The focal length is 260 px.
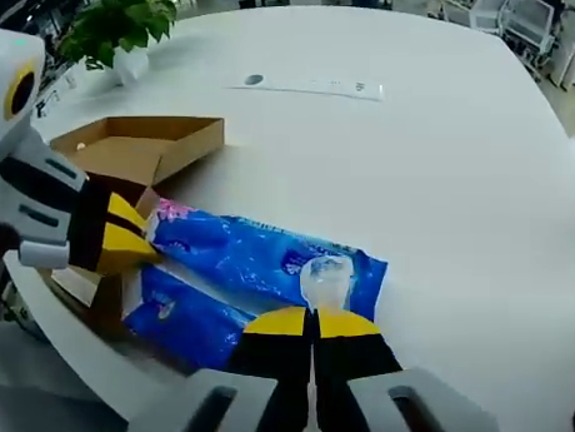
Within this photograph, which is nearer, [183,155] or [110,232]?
[110,232]

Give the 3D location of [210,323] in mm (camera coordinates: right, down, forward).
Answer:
(-40, 56, 124)

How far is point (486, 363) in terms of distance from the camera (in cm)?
17.9

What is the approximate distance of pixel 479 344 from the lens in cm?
19.2

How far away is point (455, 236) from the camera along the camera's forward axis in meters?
0.26

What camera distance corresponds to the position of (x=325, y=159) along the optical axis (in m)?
0.34

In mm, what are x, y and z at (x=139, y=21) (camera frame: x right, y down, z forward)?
(-395, -473, 453)

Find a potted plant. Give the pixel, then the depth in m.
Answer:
[123,20], 0.437 m

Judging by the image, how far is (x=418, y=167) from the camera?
313mm

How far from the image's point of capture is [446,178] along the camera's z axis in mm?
297

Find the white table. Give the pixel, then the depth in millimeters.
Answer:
[435, 145], 327 millimeters

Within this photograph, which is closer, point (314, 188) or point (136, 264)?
point (136, 264)

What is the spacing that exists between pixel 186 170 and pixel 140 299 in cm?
26.2

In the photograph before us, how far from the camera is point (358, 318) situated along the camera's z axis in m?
0.09

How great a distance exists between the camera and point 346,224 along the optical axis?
288 millimetres

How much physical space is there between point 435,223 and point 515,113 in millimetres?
350

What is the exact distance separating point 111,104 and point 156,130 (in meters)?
0.35

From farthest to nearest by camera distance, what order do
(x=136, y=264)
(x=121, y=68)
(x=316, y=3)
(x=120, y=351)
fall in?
(x=316, y=3)
(x=121, y=68)
(x=120, y=351)
(x=136, y=264)

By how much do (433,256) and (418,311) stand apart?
2.51 inches
